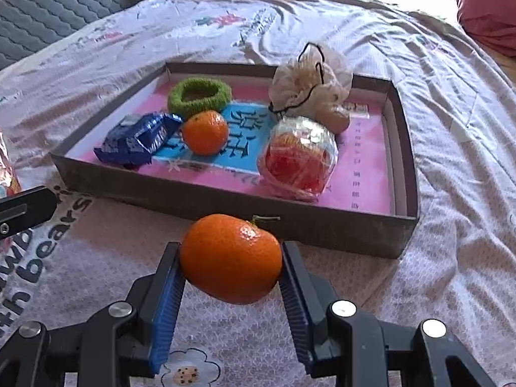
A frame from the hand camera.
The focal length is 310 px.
The orange at (229, 258) is roughly 0.036 m across.
